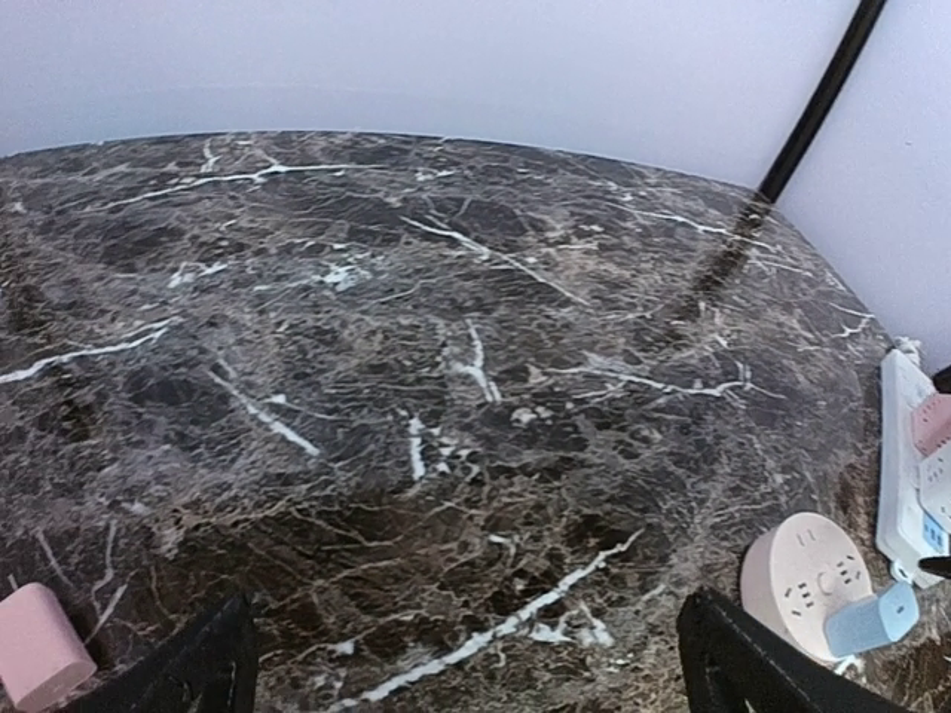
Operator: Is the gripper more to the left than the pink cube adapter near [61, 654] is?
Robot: No
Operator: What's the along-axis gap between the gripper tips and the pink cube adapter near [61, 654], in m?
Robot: ~0.013 metres
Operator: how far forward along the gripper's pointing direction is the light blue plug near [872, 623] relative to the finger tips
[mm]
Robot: ~50 millimetres
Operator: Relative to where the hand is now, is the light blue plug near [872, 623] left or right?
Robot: Right
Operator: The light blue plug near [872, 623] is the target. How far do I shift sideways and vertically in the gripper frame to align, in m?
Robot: Right: 0.216 metres / down: 0.117 metres
